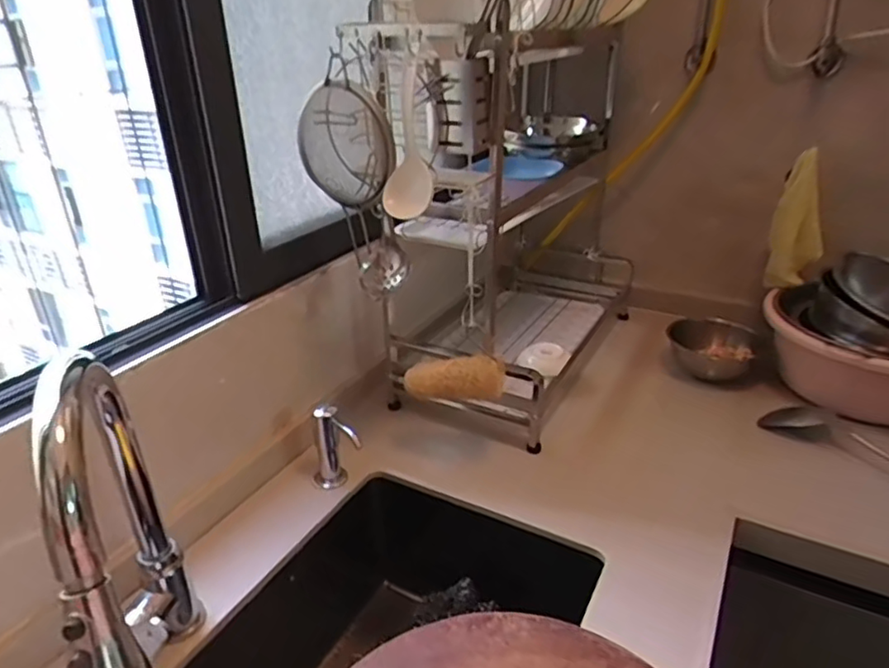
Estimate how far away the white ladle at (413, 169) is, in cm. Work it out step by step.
Edges: (421, 33), (395, 219)
Real span ≈ 21.7 cm
Span in the image = sqrt((421 - 395)^2 + (219 - 33)^2) = 188 px
Focal length ≈ 610 px
Depth = focal length * real span / span in the image = 610 * 21.7 / 188 = 70.4 cm
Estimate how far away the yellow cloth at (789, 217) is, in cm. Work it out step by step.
Edges: (808, 148), (790, 286)
Real span ≈ 23.5 cm
Span in the image = sqrt((808 - 790)^2 + (286 - 148)^2) = 139 px
Depth = focal length * real span / span in the image = 610 * 23.5 / 139 = 103.1 cm
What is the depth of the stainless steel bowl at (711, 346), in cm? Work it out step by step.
Edges: (666, 335), (756, 335)
Real span ≈ 16.2 cm
Span in the image = 756 - 666 = 90 px
Depth = focal length * real span / span in the image = 610 * 16.2 / 90 = 109.8 cm
